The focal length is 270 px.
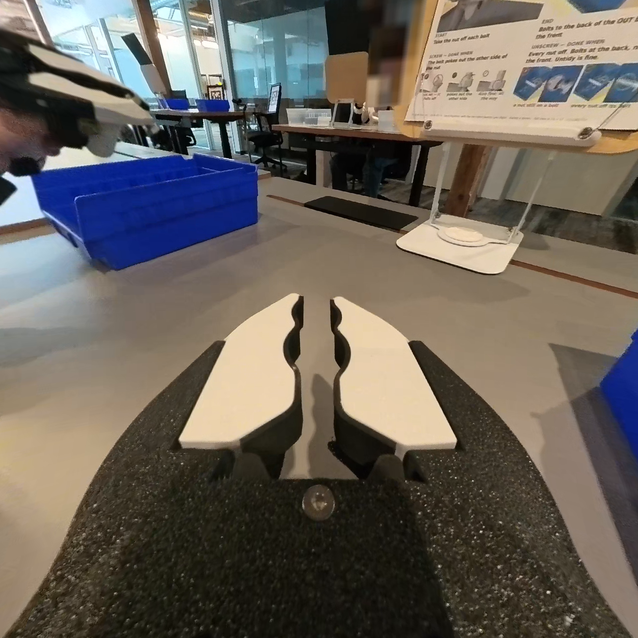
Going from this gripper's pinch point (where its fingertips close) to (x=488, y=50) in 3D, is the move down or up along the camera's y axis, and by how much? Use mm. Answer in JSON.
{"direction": "up", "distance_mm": 349}

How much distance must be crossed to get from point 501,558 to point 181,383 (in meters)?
0.079

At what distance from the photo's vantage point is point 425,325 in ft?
0.974

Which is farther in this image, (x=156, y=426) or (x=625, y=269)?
(x=625, y=269)

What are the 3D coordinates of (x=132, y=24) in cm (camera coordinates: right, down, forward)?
(-320.7, -507.3, 460.9)

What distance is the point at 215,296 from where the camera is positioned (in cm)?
33.5

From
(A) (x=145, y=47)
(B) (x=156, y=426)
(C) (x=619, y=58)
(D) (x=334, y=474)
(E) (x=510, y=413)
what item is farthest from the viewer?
(A) (x=145, y=47)

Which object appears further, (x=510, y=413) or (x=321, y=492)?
(x=510, y=413)

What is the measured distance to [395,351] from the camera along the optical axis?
9.0 centimetres

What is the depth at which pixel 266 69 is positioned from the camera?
444.6cm

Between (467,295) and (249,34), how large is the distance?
20.330ft

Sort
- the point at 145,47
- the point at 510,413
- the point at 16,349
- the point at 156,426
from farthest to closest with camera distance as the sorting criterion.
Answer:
the point at 145,47 > the point at 16,349 > the point at 510,413 > the point at 156,426

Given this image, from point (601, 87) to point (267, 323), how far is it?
1.572 ft

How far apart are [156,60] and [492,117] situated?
572.6cm

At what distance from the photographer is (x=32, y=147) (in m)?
0.256

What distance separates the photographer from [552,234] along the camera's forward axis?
236.3cm

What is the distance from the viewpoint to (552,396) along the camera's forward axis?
0.225 m

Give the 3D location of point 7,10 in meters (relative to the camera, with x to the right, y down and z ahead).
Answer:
(-5.167, -5.118, 4.440)

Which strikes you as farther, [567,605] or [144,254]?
[144,254]

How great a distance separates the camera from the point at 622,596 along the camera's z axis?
134 millimetres

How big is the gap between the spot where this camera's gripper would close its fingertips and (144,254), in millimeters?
376

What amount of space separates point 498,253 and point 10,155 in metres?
0.608

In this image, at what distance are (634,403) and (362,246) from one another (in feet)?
1.184

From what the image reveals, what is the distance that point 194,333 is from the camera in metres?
0.282

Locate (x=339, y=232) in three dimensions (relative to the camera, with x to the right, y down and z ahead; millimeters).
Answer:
(38, -165, 509)

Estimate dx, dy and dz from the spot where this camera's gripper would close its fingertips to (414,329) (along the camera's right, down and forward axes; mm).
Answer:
(104, 21, 149)

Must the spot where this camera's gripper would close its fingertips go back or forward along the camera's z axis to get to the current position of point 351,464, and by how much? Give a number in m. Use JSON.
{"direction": "forward", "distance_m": 0.039}
